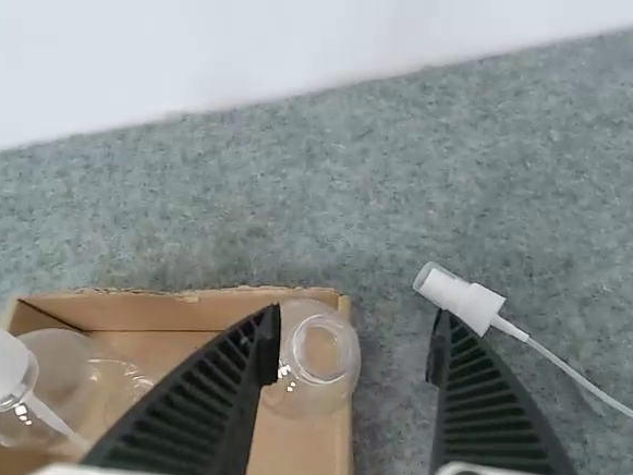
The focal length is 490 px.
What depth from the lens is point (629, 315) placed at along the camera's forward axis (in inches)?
13.50

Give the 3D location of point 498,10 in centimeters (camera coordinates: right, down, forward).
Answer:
(15.5, -19.4, 42.1)

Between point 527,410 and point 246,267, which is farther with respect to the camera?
point 246,267

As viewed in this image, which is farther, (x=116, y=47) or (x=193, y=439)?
(x=116, y=47)

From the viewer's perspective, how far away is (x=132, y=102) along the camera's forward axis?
44.3 cm

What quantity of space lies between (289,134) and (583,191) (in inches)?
10.08

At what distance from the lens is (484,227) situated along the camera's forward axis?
1.279 ft

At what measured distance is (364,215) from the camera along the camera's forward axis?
407mm

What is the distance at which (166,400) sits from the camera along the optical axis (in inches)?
3.77

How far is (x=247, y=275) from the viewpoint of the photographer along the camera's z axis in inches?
15.59

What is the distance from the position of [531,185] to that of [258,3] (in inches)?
10.23

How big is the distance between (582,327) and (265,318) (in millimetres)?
299

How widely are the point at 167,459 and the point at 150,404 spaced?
0.040ft

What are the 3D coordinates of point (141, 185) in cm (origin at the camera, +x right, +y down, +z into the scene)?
(-16.2, -4.8, 46.2)

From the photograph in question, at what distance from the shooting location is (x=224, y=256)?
410 millimetres

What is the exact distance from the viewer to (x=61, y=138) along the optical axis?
470 mm

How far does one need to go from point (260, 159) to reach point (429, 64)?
0.180 meters

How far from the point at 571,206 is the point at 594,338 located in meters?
0.108

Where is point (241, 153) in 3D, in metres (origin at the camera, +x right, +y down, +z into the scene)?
(-0.070, -0.078, 0.459)

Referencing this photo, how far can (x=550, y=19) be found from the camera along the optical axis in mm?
435
